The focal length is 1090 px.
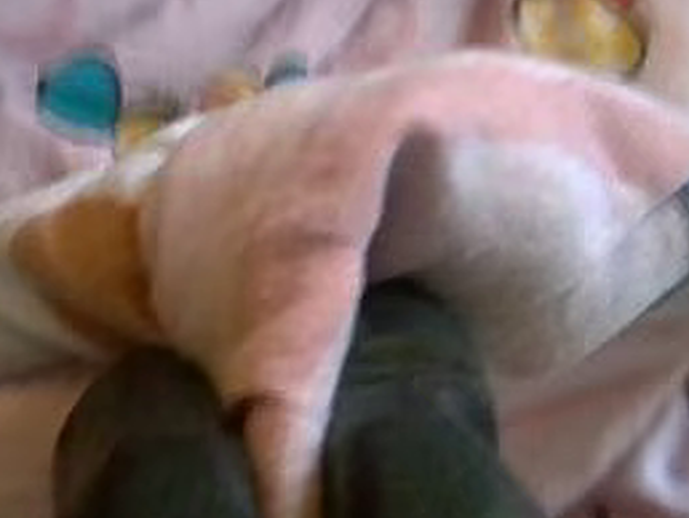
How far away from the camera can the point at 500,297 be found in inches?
3.55

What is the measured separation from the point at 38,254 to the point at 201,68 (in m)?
0.352

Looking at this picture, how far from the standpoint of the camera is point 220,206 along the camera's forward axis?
0.265 ft

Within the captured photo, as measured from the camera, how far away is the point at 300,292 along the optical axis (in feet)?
0.235

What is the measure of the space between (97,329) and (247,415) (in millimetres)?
29

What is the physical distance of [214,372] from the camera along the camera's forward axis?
0.072 meters

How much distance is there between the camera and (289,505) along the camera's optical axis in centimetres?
6.5

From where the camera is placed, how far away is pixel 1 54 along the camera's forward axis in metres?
0.408

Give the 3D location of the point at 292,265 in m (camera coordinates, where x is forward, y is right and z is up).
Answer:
(0.073, -0.004, -0.001)

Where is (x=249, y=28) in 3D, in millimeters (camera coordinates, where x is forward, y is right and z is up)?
(463, -42, 99)

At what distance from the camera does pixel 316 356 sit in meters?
0.070

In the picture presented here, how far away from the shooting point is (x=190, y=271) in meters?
0.079

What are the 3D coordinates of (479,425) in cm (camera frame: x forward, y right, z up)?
(6.9, 0.8, -1.1)

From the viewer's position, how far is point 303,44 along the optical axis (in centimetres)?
46.8

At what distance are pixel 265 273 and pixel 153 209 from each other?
0.019m
